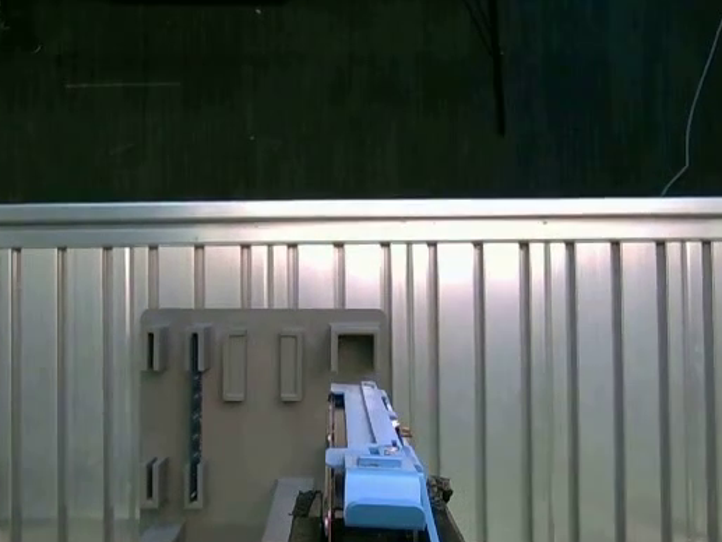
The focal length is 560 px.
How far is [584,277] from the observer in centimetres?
48.4

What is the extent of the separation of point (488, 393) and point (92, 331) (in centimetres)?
34.0

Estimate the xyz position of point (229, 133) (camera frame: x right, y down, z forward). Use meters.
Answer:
(-0.304, -0.318, 1.275)

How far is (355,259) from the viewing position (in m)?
0.47

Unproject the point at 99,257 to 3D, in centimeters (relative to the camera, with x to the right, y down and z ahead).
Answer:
(-22.2, -1.1, 46.0)

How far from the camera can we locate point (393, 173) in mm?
1285

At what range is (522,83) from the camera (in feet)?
4.30

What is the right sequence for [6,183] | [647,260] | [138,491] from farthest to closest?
1. [6,183]
2. [647,260]
3. [138,491]

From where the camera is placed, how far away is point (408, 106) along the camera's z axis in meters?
1.29

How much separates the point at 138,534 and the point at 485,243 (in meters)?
0.38

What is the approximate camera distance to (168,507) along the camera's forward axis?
443mm

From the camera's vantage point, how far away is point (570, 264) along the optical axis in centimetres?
48.6

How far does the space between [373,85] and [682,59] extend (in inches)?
28.89

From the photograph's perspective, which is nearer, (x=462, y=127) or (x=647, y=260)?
(x=647, y=260)

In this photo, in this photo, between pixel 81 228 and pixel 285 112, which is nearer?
pixel 81 228

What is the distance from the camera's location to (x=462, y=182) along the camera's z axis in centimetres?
129.2

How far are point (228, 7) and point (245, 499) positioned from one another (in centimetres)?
118.4

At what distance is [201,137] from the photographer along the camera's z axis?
127.2 centimetres

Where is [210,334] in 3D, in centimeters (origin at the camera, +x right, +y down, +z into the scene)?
(-12.4, 5.2, 44.9)

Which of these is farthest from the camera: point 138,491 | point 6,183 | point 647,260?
point 6,183

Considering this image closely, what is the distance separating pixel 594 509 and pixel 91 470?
0.43 meters

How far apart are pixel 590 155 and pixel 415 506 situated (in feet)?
4.39
